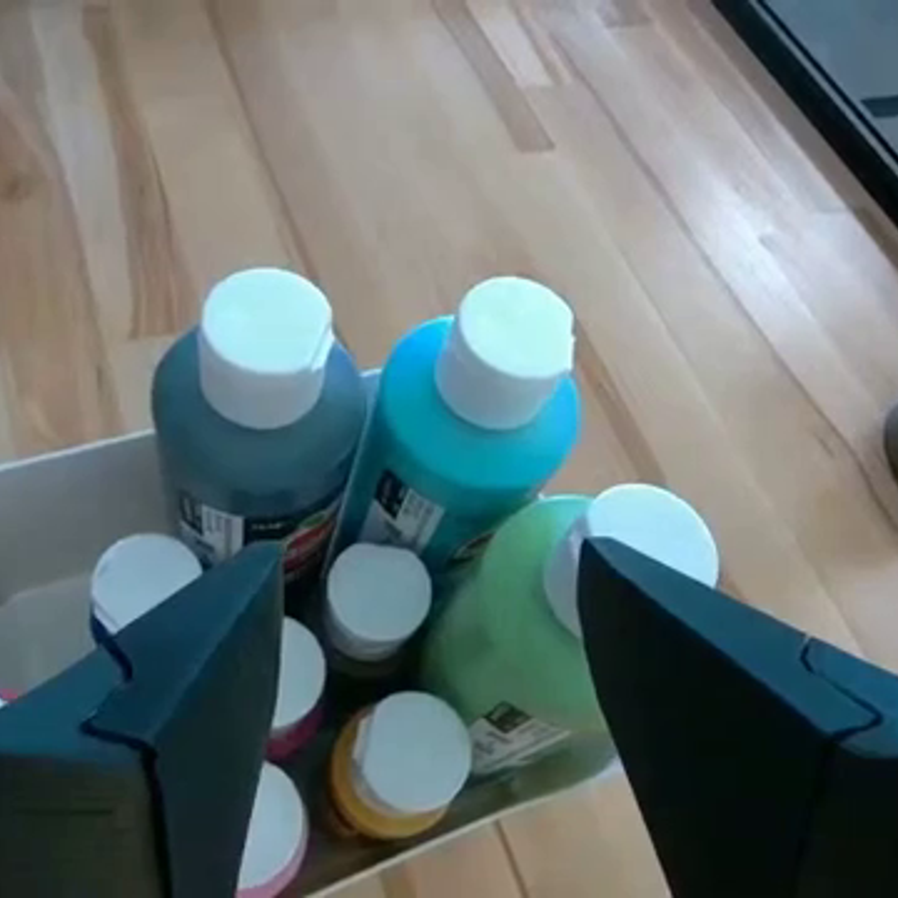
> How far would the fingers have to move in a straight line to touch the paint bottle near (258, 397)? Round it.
7 centimeters
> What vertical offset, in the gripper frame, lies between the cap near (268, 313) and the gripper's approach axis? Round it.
2 centimeters up
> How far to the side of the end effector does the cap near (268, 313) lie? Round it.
3 centimeters to the left
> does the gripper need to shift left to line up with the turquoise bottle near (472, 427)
no
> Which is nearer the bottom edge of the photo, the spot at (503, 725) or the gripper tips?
the spot at (503, 725)
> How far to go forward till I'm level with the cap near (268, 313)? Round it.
7 centimeters
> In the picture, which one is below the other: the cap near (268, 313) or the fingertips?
the fingertips
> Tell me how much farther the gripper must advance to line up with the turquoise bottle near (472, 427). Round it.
8 centimeters
